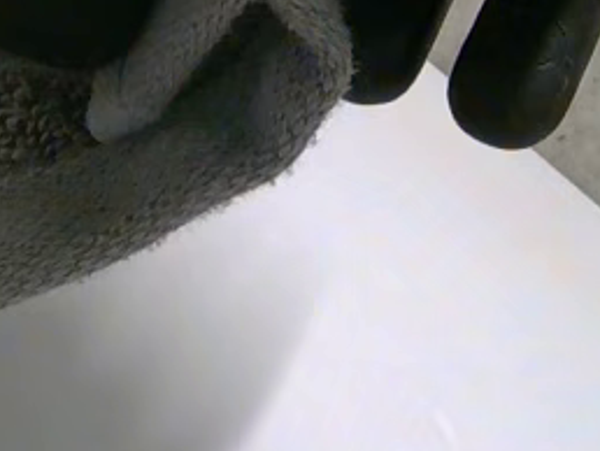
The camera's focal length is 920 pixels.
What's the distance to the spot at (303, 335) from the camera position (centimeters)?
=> 28.6 cm.
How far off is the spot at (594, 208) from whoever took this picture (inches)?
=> 24.5 in.
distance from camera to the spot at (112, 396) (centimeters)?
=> 21.8 cm.
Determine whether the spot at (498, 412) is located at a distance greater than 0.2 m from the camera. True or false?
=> True.
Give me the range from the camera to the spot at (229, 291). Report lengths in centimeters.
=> 27.8 cm.
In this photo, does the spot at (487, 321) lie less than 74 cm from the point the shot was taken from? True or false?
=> True.
